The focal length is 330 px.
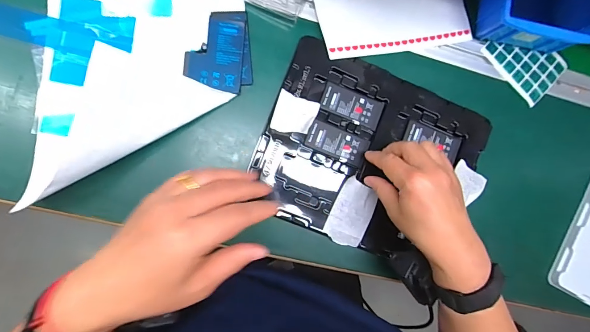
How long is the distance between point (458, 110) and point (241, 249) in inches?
13.25

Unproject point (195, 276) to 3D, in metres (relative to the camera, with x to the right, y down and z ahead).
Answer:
(-0.070, 0.077, 0.230)

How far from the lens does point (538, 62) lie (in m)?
0.460

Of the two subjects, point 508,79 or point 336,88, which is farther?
point 508,79

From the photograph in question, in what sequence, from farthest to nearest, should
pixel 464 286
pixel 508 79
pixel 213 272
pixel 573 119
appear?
pixel 573 119, pixel 508 79, pixel 464 286, pixel 213 272

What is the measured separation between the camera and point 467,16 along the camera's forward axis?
0.450m

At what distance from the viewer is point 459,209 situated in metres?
0.325

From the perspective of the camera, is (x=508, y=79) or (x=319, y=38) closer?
(x=319, y=38)

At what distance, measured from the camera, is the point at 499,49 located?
452 millimetres

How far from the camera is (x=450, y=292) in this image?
33.1 cm

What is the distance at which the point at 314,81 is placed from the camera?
40.6 centimetres

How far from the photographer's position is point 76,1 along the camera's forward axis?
0.369 metres

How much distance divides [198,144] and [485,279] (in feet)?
1.103

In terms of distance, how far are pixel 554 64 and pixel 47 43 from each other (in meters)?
0.647

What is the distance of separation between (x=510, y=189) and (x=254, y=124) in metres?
0.510

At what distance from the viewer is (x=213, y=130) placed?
0.392m

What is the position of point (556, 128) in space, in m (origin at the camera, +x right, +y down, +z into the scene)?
(0.460, -0.066, 0.579)

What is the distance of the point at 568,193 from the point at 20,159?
2.403 feet

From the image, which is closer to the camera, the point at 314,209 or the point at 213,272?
the point at 213,272

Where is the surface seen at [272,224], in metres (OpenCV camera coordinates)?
(-0.027, 0.069, 0.392)

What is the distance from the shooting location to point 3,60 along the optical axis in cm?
36.2

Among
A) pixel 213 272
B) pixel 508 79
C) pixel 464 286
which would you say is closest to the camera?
pixel 213 272

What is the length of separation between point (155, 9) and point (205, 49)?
0.228 ft
